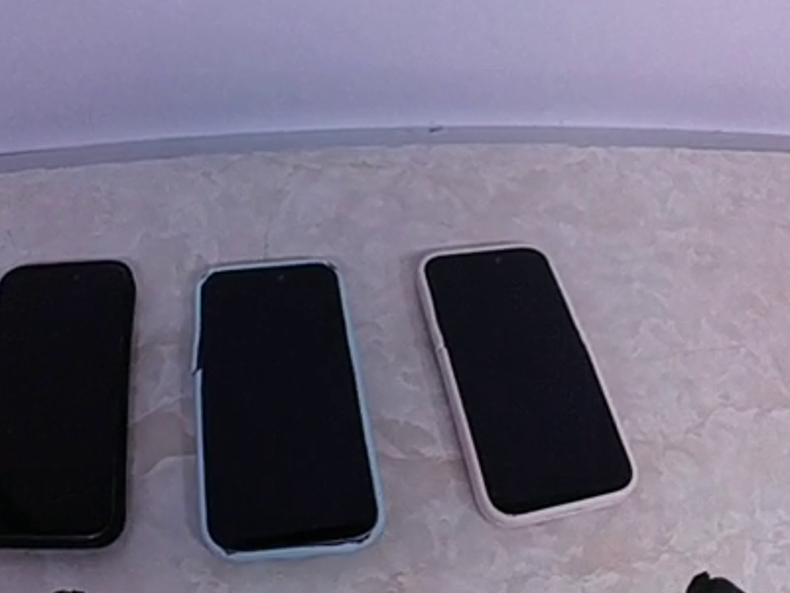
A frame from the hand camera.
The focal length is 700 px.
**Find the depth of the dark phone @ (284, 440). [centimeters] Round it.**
29

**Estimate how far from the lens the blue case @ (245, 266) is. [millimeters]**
352

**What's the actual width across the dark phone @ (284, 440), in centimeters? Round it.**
7

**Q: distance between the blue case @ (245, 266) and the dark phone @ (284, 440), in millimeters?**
100

